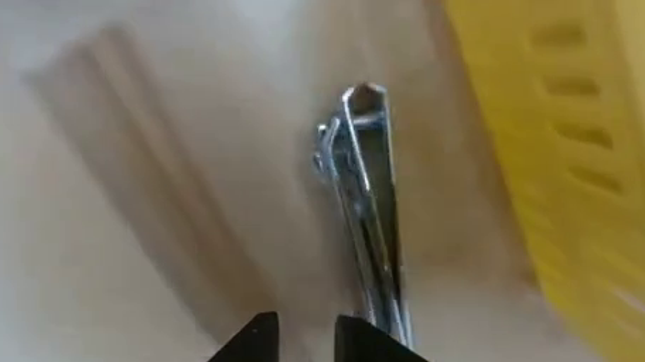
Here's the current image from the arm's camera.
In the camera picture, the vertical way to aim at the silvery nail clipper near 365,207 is up.
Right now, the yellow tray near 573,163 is 0.062 metres from the gripper tips.
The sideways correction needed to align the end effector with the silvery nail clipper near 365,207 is 0.013 metres to the right.
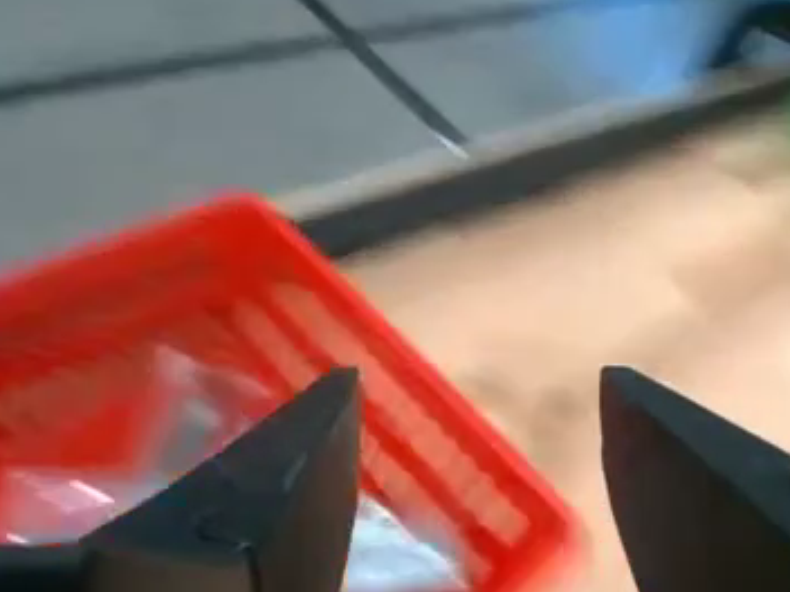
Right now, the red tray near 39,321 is 0.154 metres from the gripper tips.
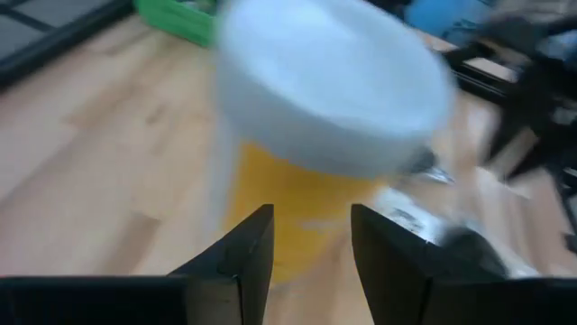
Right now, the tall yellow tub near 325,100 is 0.043 metres from the gripper tips.
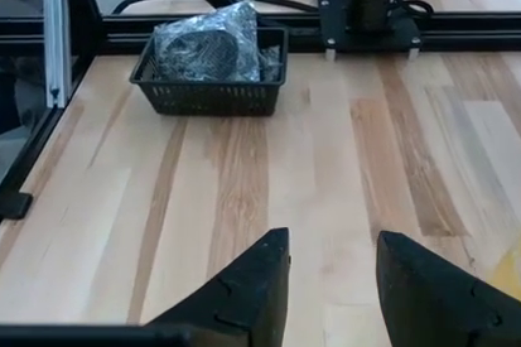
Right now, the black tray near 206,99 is 0.345 metres from the gripper tips.
